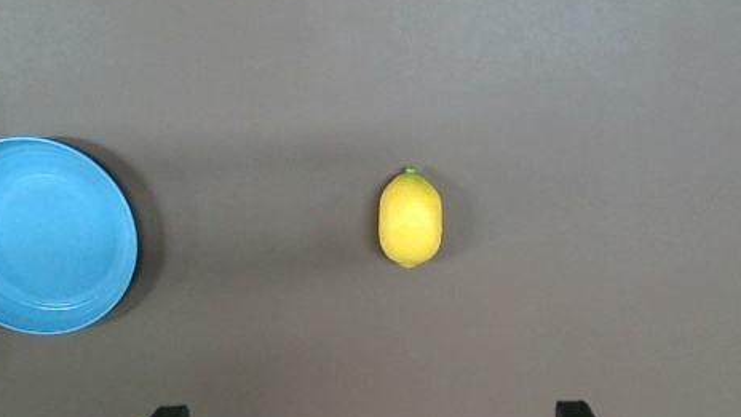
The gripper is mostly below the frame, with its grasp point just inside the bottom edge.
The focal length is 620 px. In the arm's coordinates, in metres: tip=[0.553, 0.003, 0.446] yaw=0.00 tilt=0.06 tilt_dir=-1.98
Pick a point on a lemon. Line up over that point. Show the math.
Lemon: pixel (409, 200)
Spot straight below the gripper: (411, 170)
Gap right in the picture ~ -0.001 m
Gap up in the picture ~ -0.023 m
Picture right, in the arm's axes = (cos(yaw), sin(yaw)) = (cos(0.00), sin(0.00)) = (1.000, 0.000)
Picture up, in the arm's axes = (-sin(yaw), cos(yaw)) = (0.000, 1.000)
Move = gap right * picture right + gap up * picture up = -0.001 * (1.000, 0.000) + (-0.023) * (0.000, 1.000) = (-0.001, -0.023) m
Target = tip + move = (0.553, 0.003) + (-0.001, -0.023) = (0.552, -0.020) m
Length of the move = sqrt((-0.001)**2 + (-0.023)**2) = 0.023 m
Already lined up (within 0.02 m)? 0.023 >= 0.02, so no
